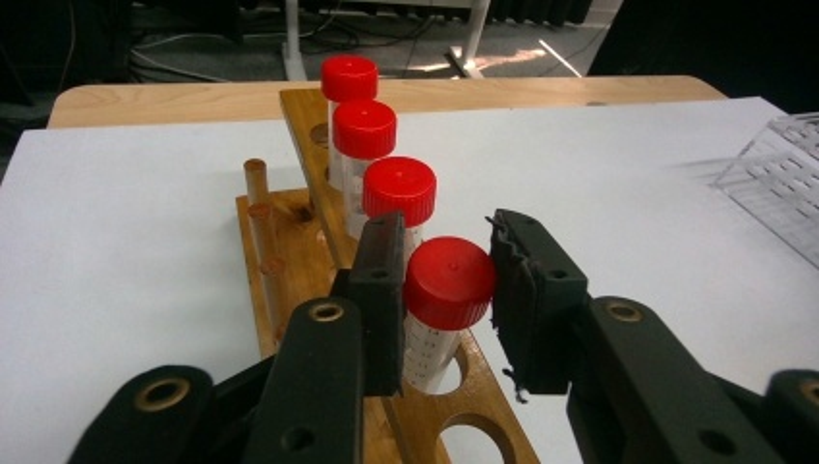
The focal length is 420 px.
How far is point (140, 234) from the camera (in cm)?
24.7
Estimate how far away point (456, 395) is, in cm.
12.5
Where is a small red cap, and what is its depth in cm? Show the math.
Pixel: (366, 122)
Opposite edges: (333, 130), (395, 130)
Apparent size = 395 - 333 = 62 px
Physical size: about 2.0 cm
Distance = focal length * physical size / apparent size = 420 * 2.0 / 62 = 13.5 cm
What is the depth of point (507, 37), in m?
2.142
